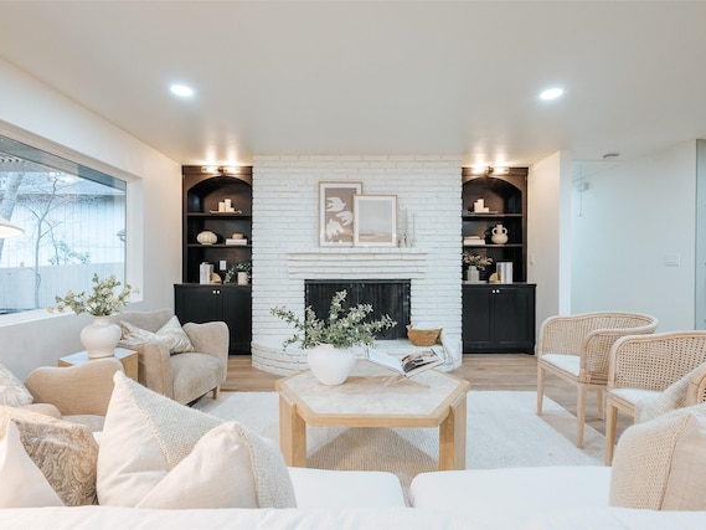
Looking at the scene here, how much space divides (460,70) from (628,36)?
0.85 metres

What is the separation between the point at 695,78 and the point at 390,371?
107 inches

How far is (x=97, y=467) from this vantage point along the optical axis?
30.9 inches

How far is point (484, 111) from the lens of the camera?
2930mm

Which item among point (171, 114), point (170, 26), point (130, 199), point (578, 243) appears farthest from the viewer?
point (578, 243)

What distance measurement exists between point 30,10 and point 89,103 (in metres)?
1.15

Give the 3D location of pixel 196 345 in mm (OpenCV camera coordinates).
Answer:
(-1286, 665, 3118)

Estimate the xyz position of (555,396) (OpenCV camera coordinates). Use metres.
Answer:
(1.73, 1.13, 3.20)

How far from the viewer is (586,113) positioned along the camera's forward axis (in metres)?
2.97

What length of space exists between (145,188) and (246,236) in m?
1.42

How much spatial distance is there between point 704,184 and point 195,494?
16.4 ft

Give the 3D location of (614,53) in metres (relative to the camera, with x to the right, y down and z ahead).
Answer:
(1.47, -1.18, 2.08)

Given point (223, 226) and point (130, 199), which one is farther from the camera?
point (223, 226)

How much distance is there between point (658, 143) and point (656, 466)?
167 inches

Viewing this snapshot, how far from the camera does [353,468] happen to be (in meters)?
2.07

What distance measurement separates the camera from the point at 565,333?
9.34 ft

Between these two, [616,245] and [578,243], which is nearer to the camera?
[616,245]

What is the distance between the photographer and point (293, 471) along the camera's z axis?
4.21 feet

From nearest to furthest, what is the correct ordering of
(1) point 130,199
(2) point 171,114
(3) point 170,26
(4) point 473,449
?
(3) point 170,26 < (4) point 473,449 < (2) point 171,114 < (1) point 130,199

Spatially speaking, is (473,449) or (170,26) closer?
(170,26)

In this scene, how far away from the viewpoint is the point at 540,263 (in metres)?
4.47

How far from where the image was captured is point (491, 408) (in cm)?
290

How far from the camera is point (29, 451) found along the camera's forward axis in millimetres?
715
